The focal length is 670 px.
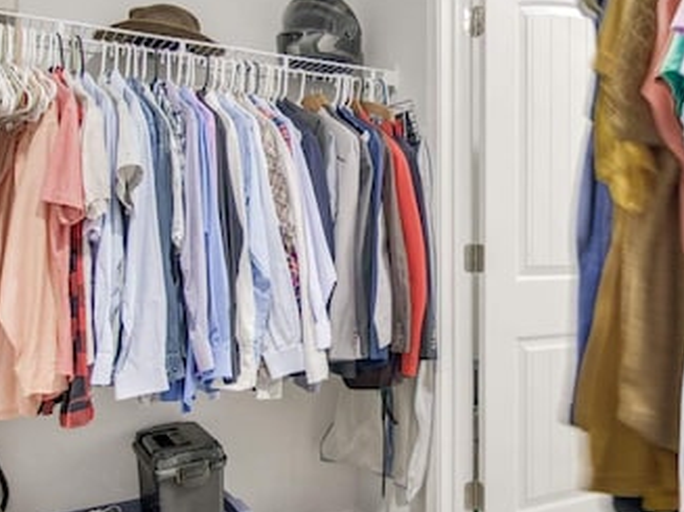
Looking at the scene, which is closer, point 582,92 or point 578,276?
point 578,276

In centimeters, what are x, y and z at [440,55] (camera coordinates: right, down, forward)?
(34, -67, 220)

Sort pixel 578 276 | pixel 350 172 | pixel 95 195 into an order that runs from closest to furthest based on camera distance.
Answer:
pixel 578 276 → pixel 95 195 → pixel 350 172

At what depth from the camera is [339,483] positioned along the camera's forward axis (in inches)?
109

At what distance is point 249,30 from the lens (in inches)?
103

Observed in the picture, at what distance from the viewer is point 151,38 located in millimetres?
2168

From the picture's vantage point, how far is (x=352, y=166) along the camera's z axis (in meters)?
2.09

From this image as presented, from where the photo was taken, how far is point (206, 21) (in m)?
2.56

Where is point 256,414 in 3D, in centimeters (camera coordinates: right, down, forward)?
(-31, 61, 263)

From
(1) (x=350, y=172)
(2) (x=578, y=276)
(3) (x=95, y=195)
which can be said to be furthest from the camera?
(1) (x=350, y=172)

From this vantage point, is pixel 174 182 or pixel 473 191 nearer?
pixel 174 182

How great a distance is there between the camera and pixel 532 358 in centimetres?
228

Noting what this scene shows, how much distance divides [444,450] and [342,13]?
62.2 inches

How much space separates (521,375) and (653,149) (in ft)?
5.25

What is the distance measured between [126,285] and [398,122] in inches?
40.9

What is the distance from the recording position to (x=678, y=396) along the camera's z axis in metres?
0.80

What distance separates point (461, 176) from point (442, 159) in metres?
0.09

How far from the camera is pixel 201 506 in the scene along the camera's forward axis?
216cm

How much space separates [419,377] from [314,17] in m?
1.32

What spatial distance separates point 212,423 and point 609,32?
2.14m

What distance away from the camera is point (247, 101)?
2.12 metres

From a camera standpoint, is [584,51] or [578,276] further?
[584,51]

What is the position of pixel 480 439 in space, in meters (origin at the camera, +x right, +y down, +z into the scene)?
(0.48, 0.63, 2.22)
